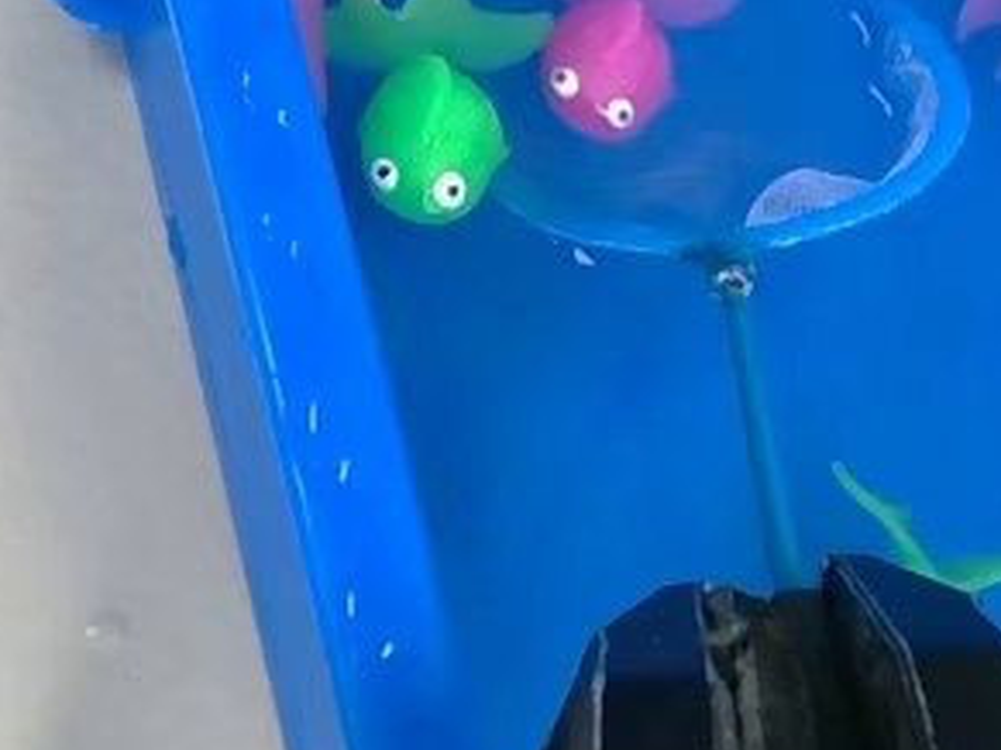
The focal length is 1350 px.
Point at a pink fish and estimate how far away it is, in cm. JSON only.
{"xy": [600, 60], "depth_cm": 18.9}
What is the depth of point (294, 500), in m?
0.11
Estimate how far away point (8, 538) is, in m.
0.17
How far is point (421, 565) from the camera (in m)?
0.11
